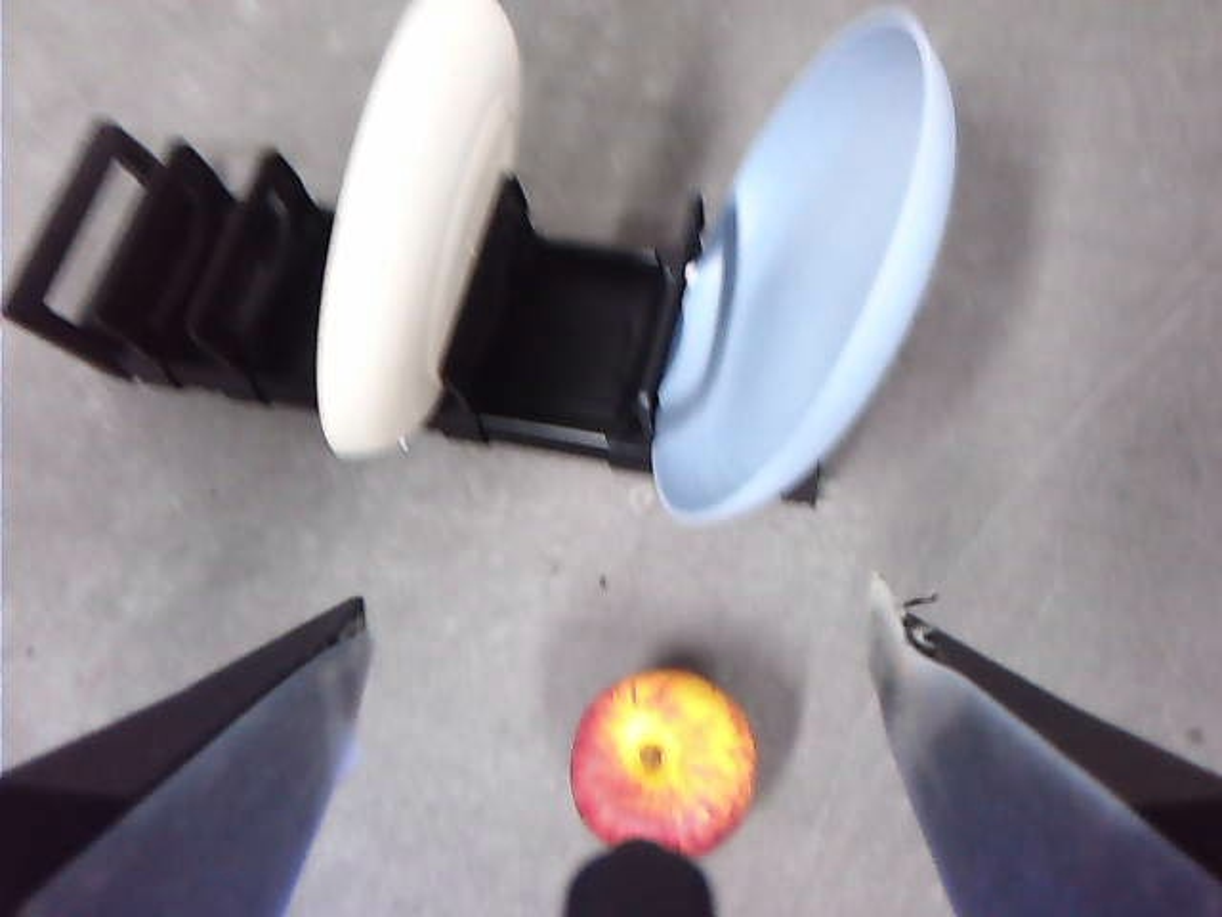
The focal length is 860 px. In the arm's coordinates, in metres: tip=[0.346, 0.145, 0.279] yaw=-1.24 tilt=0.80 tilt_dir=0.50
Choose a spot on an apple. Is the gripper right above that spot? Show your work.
Apple: pixel (663, 759)
Spot straight below the gripper: (711, 743)
Gap right in the picture ≈ -0.017 m
Gap up in the picture ≈ -0.005 m
Picture right, in the arm's axes = (cos(yaw), sin(yaw)) = (cos(-1.24), sin(-1.24)) = (0.325, -0.946)
Picture up, in the arm's axes = (-sin(yaw), cos(yaw)) = (0.946, 0.325)
Move = gap right × picture right + gap up × picture up = -0.017 × (0.325, -0.946) + (-0.005) × (0.946, 0.325) = (-0.010, 0.014) m
New position = tip + move = (0.346, 0.145) + (-0.010, 0.014) = (0.336, 0.159) m
Distance to move = √((-0.010)² + 0.014²) = 0.017 m
Lined up (within 0.02 m)? 0.017 < 0.02, so yes
